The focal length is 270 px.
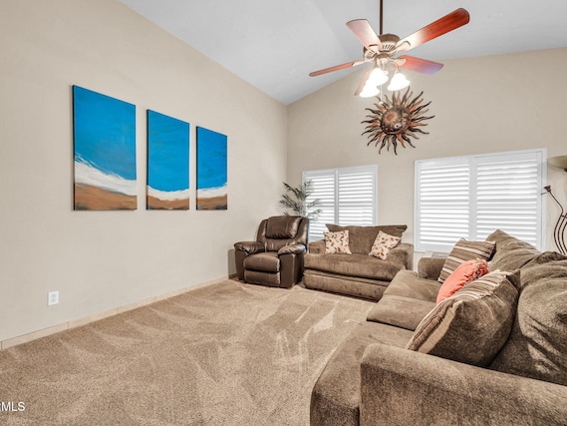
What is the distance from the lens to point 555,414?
761 millimetres

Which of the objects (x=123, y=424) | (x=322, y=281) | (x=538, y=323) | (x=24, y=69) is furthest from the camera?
(x=322, y=281)

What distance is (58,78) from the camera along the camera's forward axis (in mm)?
2417

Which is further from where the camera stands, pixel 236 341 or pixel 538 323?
pixel 236 341

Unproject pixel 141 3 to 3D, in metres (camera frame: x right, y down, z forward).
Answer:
(-1.57, -2.31, 2.90)

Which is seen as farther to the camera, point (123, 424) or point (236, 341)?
point (236, 341)

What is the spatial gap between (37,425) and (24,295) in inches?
52.0

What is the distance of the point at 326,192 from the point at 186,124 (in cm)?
308

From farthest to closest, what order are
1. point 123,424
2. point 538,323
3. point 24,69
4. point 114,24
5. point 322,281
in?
point 322,281 → point 114,24 → point 24,69 → point 123,424 → point 538,323

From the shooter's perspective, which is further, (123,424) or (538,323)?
(123,424)

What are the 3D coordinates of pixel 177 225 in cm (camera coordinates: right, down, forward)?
(-145, 18, 360)

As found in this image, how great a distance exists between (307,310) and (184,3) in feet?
12.2

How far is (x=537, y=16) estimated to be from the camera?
326 centimetres

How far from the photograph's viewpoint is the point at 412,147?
4842 mm

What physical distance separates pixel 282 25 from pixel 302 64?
42.6 inches

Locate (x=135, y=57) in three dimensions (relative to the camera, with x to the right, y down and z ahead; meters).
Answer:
(-1.72, -1.80, 3.04)

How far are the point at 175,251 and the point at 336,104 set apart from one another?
4.15m

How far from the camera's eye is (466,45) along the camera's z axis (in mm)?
4064

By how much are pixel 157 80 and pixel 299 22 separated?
1.99 meters

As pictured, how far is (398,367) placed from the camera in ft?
3.12

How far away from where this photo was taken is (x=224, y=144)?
4316mm

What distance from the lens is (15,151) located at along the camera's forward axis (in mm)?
2172

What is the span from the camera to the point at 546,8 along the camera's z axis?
3.11 m
